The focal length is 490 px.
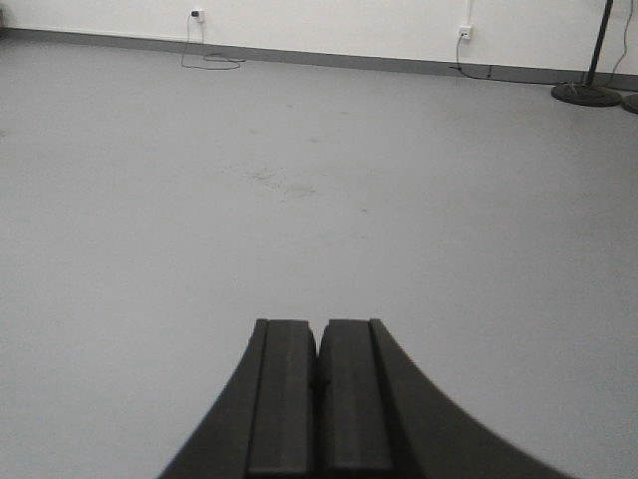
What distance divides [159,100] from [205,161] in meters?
1.007

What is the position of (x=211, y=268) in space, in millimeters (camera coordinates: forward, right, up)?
(1567, -340, -151)

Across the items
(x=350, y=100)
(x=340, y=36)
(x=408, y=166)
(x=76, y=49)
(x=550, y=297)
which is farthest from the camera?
(x=76, y=49)

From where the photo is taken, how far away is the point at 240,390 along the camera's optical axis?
0.118 m

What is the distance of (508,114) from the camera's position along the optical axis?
2.806 metres

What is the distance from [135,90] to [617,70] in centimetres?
305.6

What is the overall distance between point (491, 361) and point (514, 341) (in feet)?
0.350

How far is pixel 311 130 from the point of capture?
2613 mm

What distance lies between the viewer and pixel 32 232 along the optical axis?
1.758 meters

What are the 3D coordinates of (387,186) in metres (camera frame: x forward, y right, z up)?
(2.064, 0.284, 0.148)

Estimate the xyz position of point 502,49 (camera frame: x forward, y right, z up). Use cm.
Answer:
(330.2, 121.5, 113.9)

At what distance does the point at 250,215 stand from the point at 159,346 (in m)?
0.687

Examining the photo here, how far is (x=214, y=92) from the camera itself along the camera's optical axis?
10.443 ft

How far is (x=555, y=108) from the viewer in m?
2.886

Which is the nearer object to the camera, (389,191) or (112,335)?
(112,335)

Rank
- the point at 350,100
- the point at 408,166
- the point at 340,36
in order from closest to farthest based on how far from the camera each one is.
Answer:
1. the point at 408,166
2. the point at 350,100
3. the point at 340,36

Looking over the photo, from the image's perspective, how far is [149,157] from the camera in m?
2.316

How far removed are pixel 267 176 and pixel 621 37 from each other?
7.923 ft

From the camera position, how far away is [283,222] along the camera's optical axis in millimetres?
1814

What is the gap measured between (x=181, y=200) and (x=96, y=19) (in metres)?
3.052

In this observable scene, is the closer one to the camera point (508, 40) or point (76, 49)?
point (508, 40)

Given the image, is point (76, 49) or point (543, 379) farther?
point (76, 49)

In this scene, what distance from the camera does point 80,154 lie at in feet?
7.683
